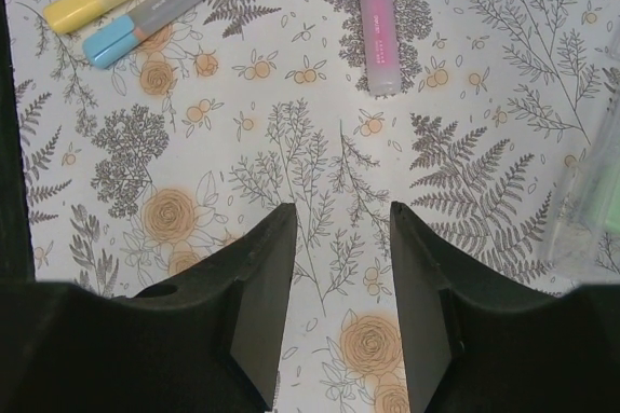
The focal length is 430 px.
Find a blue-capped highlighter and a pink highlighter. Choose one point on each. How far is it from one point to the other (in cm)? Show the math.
Blue-capped highlighter: pixel (113, 41), depth ≈ 31.2 cm
Pink highlighter: pixel (382, 65), depth ≈ 29.9 cm
Gap in the image plane ≈ 19.9 cm
Depth gap = 31.2 - 29.9 = 1.3 cm
Straight-line distance = √(gap in the image plane² + depth gap²) = √(19.9² + 1.3²) = 19.9 cm
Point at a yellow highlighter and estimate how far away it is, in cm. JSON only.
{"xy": [90, 2], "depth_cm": 31.7}
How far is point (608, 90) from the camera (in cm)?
30.0
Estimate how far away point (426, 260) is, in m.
0.09
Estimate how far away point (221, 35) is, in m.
0.32
